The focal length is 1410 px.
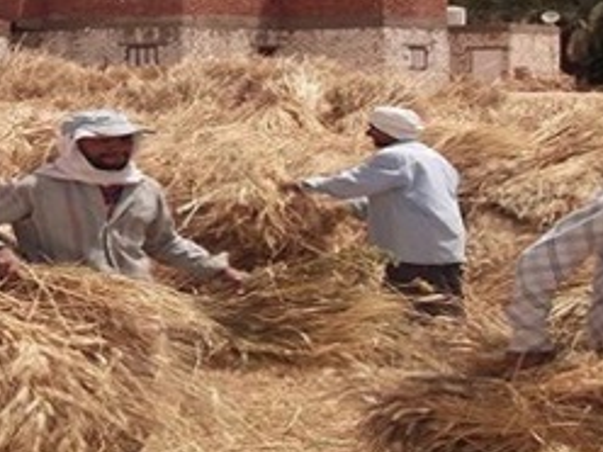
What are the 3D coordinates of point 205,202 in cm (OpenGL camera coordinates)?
(-50, 12, -738)

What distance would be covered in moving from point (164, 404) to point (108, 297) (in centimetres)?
35

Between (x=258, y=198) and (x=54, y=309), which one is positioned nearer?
(x=54, y=309)

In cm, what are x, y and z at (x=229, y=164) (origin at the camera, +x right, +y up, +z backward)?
(-39, 34, -770)

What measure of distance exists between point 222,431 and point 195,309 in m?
0.37

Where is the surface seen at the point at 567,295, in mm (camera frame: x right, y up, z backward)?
(1294, -338, -7009)

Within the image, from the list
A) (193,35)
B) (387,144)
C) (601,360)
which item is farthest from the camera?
(193,35)

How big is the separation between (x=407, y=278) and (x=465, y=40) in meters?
24.2

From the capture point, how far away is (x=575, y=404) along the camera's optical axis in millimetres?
3222

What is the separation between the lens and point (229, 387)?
4.35 meters

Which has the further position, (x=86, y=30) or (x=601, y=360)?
(x=86, y=30)

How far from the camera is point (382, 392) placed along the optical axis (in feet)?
12.0

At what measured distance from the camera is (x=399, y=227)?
6.30 meters

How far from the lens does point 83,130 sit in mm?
4314

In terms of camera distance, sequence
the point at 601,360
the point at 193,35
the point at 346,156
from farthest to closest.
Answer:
the point at 193,35, the point at 346,156, the point at 601,360

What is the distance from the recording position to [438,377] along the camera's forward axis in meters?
3.56

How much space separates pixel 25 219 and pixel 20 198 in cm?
8

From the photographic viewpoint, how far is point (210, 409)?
157 inches

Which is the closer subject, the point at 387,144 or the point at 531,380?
the point at 531,380

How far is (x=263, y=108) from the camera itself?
30.6ft

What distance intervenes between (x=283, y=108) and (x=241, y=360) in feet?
16.7

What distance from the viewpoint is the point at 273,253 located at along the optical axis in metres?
7.25

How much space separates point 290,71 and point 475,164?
2.07 m
